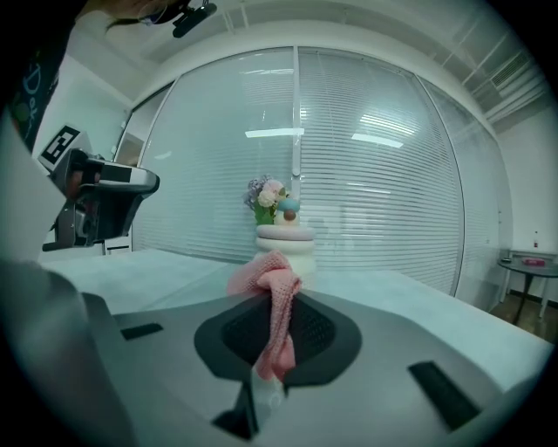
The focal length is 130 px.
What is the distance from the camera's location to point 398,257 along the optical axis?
0.454 m

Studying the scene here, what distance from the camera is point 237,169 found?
557 millimetres

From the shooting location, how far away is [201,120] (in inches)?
23.15

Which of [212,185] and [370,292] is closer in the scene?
[370,292]

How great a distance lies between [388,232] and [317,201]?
0.336 metres

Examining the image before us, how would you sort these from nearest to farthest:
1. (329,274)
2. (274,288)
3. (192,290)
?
(274,288) < (192,290) < (329,274)

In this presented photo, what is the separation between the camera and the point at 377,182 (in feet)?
1.555

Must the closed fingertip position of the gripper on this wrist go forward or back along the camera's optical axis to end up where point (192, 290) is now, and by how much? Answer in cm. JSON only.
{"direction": "forward", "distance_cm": 16.6}

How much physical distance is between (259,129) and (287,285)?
68.1 cm

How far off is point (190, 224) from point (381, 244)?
88.1 centimetres

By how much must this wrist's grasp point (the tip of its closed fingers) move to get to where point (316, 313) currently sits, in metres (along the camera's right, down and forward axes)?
(0.029, 0.000, -0.039)

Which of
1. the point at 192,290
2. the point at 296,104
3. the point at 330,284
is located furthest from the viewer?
the point at 296,104

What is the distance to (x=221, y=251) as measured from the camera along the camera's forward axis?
22.21 inches

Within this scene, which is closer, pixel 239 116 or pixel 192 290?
pixel 192 290

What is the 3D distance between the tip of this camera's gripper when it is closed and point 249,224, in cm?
46.1

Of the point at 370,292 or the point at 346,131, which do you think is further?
the point at 346,131

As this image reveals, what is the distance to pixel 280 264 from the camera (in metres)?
0.107

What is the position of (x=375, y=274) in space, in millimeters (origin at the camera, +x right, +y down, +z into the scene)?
(360, 194, 417)

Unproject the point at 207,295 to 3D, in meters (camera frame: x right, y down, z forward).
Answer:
(-0.172, 0.169, 0.262)

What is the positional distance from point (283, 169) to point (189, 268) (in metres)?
0.538

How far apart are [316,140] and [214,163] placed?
19.28 inches

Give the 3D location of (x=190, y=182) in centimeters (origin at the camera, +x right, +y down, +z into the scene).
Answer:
(-46.3, -21.3, 58.3)

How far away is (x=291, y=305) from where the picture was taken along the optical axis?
0.301 feet

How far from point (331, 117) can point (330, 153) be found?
0.209m

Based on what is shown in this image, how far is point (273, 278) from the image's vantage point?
0.099m

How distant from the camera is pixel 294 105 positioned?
1.705 ft

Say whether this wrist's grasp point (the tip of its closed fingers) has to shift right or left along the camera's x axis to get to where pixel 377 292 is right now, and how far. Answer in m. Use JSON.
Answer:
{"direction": "right", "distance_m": 0.268}
